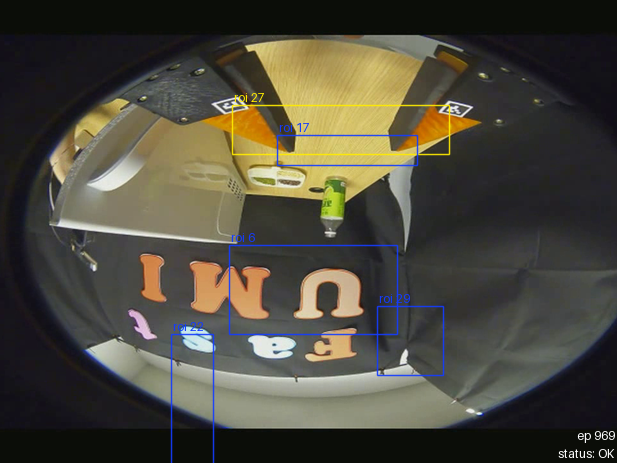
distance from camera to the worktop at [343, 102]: 252 millimetres.
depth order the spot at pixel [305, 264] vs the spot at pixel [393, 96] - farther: The spot at pixel [305, 264].
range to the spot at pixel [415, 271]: 931 millimetres.
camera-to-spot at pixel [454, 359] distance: 580 millimetres.
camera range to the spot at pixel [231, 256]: 893 millimetres.
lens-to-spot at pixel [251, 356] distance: 880 millimetres.
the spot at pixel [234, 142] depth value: 414 millimetres.
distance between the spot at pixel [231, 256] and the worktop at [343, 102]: 832 millimetres.
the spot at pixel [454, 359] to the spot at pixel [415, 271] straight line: 571 millimetres.
